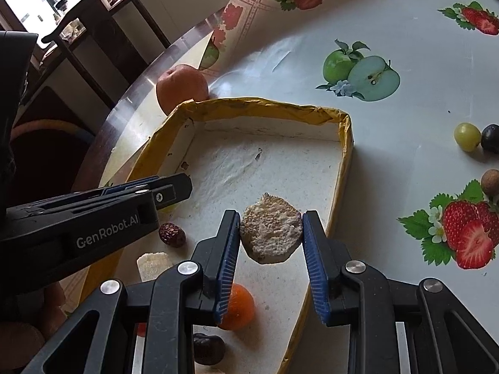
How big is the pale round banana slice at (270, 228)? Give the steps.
True size ≈ 3.1 cm
Endpoints: (248, 256), (290, 204)
Size in the image = sqrt((290 - 248)^2 + (256 - 204)^2) = 67 px
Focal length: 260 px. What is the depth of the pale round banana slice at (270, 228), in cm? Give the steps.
Depth = focal length * true size / size in the image = 260 * 3.1 / 67 = 12.0 cm
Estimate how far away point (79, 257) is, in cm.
6.8
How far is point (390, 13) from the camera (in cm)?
28.2
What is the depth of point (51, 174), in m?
0.94
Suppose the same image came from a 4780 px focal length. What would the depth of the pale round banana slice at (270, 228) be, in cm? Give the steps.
Depth = focal length * true size / size in the image = 4780 * 3.1 / 67 = 221.2 cm
